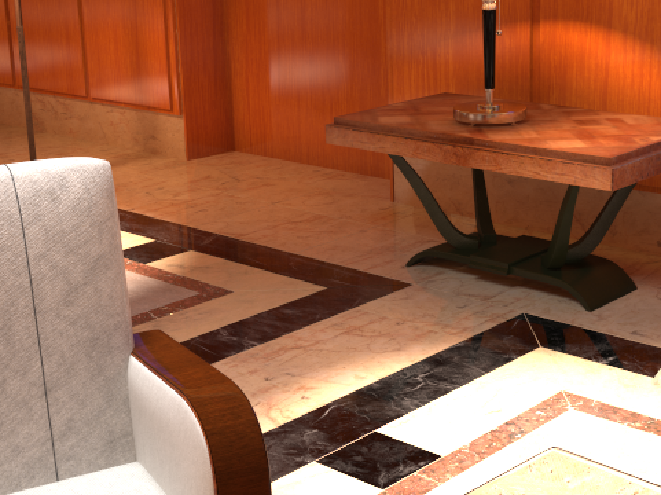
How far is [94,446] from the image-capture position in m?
2.41

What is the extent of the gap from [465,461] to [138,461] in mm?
1044

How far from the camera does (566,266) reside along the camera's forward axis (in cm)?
442

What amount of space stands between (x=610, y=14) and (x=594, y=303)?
1.17 meters

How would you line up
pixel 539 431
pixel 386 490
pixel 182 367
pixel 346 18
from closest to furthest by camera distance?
1. pixel 182 367
2. pixel 386 490
3. pixel 539 431
4. pixel 346 18

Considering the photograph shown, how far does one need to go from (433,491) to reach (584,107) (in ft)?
7.43

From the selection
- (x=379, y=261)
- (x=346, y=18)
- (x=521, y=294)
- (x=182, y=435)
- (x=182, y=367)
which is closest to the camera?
(x=182, y=435)

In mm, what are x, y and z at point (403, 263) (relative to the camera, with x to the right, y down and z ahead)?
(290, 62, 4843)

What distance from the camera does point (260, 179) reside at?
20.7ft

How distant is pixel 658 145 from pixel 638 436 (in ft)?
3.76

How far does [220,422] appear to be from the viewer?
2.14 metres

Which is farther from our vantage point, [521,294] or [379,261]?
[379,261]

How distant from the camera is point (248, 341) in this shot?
408 centimetres

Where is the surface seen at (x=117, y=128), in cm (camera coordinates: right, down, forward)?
(-126, -70, 718)

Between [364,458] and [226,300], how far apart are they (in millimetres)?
1392

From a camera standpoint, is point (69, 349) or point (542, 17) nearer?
point (69, 349)

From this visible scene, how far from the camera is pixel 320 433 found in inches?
134

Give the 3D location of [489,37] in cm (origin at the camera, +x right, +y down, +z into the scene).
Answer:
(57, -75, 434)

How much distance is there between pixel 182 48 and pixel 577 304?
3.13 meters

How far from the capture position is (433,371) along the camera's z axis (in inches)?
149

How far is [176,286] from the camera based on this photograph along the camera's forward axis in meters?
4.67

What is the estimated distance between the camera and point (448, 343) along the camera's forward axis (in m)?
4.00

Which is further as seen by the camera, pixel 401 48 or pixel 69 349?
pixel 401 48
